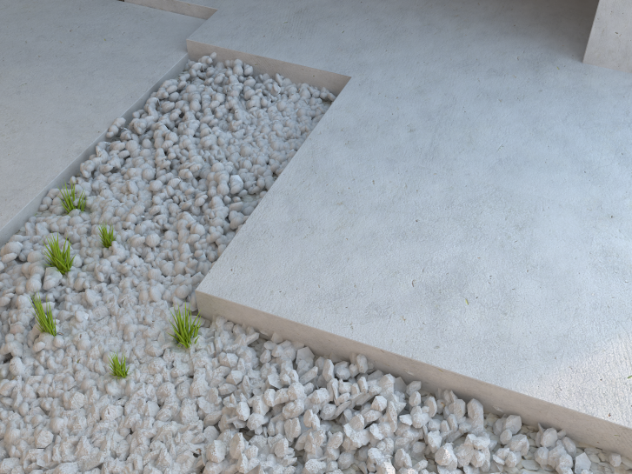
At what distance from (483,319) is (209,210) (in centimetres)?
94

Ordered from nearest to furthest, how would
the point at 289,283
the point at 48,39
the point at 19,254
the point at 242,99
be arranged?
the point at 289,283
the point at 19,254
the point at 242,99
the point at 48,39

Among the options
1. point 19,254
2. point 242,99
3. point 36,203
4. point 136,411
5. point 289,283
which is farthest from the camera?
point 242,99

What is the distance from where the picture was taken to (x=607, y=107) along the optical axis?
9.10 feet

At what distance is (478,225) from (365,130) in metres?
0.59

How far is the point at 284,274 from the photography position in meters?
2.15

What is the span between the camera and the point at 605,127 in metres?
2.68

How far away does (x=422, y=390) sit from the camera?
6.54 ft

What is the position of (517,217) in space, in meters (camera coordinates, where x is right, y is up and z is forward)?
(0.61, 0.06, 2.33)

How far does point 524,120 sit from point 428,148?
1.29 ft

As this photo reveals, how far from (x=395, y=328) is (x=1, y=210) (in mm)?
1320

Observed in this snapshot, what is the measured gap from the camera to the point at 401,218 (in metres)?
2.33

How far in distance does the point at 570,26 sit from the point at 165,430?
237 centimetres

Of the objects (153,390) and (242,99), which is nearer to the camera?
(153,390)

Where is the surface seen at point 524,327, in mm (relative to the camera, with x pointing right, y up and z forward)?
(552, -239, 2006)

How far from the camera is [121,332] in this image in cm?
210

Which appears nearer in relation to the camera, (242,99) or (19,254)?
(19,254)

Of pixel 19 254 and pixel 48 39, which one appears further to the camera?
pixel 48 39

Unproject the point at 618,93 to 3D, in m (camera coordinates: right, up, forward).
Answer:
(1.11, 0.53, 2.84)

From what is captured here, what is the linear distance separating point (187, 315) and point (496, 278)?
2.82 feet

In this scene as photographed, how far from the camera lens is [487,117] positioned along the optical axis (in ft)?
8.93

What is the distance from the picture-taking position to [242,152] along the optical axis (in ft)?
8.86

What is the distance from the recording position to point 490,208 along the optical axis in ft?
7.76
